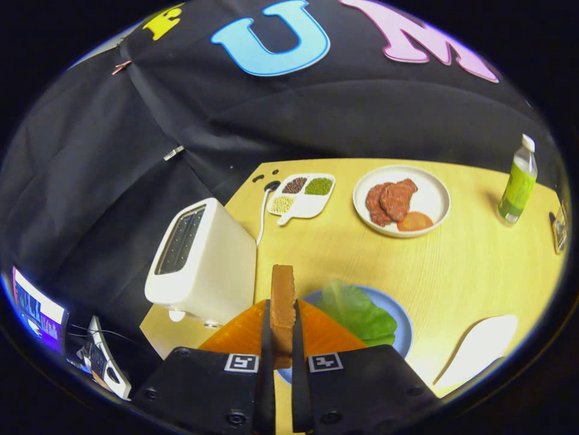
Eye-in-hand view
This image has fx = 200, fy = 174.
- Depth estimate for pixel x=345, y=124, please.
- It's 49.9 centimetres away.
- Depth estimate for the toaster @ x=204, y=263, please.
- It's 25.2 centimetres away.
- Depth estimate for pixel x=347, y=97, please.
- It's 42.3 centimetres away.
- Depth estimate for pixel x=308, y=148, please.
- It's 64.3 centimetres away.
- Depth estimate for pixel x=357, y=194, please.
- It's 41.5 centimetres away.
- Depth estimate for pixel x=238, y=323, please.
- It's 10.1 centimetres away.
